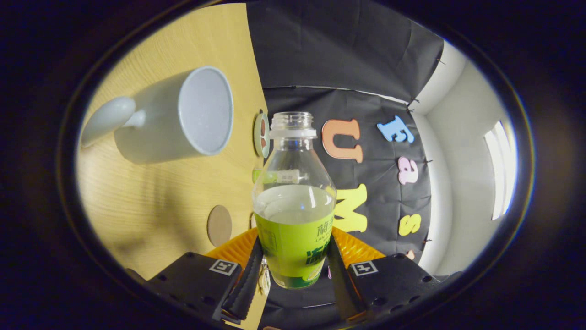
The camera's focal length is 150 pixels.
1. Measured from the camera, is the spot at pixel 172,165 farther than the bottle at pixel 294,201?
yes
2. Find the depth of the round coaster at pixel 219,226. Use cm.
27.3
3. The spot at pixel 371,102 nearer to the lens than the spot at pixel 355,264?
no
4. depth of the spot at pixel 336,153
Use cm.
86.8
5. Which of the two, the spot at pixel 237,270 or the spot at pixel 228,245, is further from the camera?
spot at pixel 228,245
